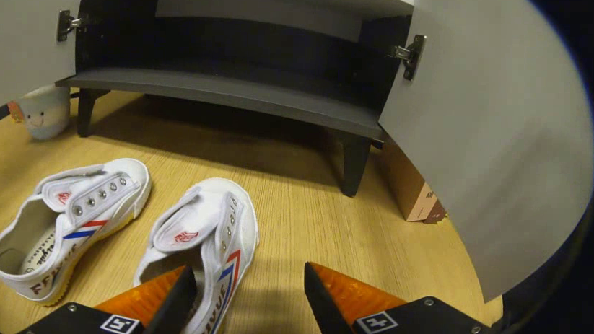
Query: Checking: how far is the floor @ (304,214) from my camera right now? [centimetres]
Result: 30 centimetres
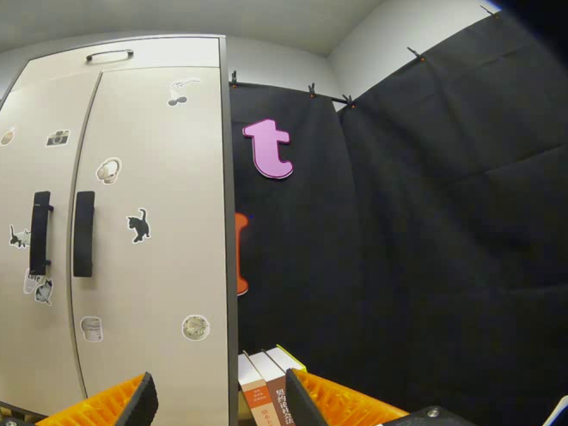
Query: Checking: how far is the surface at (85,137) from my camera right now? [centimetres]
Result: 37 centimetres
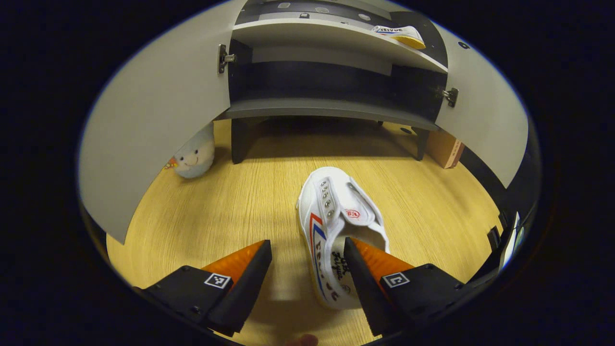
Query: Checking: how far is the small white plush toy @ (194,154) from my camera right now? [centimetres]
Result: 23 centimetres
